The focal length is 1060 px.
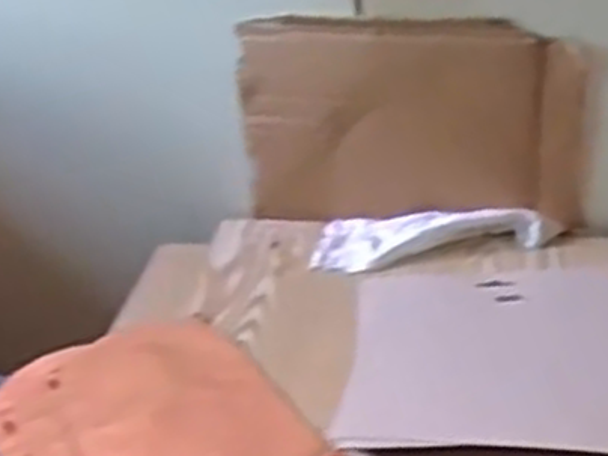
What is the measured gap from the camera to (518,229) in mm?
855

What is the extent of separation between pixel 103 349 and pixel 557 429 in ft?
1.150

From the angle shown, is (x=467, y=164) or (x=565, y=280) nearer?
(x=565, y=280)

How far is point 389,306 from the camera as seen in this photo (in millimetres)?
741

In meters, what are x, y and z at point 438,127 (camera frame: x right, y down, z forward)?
(0.111, -0.083, 0.863)

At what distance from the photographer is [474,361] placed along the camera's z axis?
673 millimetres

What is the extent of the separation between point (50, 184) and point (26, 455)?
38.2 cm

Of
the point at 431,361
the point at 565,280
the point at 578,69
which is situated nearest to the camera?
the point at 431,361

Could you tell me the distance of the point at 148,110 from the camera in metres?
1.025

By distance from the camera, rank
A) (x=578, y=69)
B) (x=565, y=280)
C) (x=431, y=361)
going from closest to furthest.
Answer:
1. (x=431, y=361)
2. (x=565, y=280)
3. (x=578, y=69)

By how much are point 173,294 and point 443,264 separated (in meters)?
0.215

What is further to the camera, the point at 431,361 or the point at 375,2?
the point at 375,2

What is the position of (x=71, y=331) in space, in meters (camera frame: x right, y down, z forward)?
(-0.224, 0.101, 1.076)

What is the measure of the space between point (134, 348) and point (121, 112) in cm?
30.6

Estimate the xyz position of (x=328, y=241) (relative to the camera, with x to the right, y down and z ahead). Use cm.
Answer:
(2.2, 1.1, 89.5)

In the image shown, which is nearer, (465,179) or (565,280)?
(565,280)

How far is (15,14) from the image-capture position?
0.977 m

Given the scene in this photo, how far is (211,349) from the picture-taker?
0.785 metres

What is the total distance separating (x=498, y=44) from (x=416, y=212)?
0.164 metres

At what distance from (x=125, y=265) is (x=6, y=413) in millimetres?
323

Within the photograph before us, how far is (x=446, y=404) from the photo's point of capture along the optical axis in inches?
25.27

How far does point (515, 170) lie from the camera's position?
0.867 metres

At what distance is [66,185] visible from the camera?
103.9 cm
